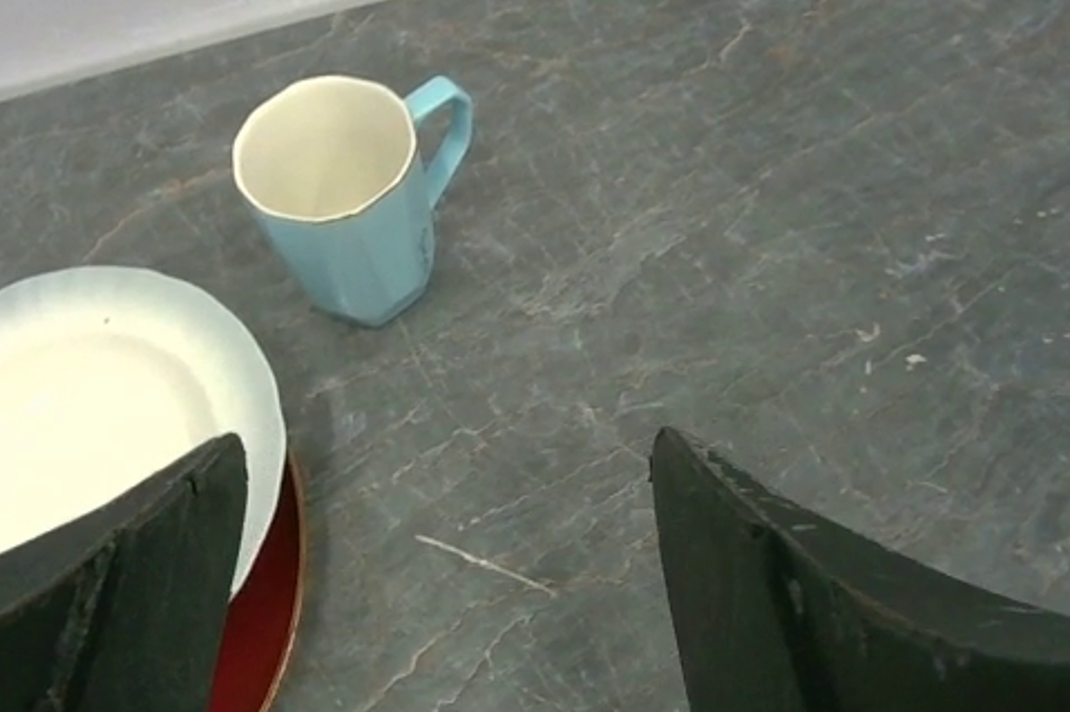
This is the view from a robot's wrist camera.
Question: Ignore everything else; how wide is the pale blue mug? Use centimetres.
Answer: Roughly 9.3 centimetres.

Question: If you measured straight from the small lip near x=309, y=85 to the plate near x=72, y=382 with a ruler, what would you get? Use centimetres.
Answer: Roughly 18.1 centimetres.

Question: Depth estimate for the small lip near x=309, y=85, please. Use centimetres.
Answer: Roughly 39.8 centimetres.

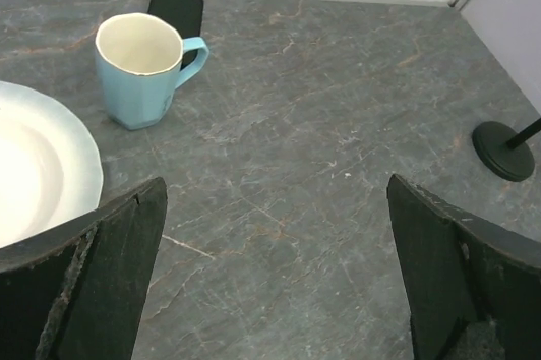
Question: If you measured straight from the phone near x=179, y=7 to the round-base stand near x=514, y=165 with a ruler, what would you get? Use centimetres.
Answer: Roughly 57.5 centimetres.

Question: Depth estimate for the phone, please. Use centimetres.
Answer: Roughly 58.1 centimetres.

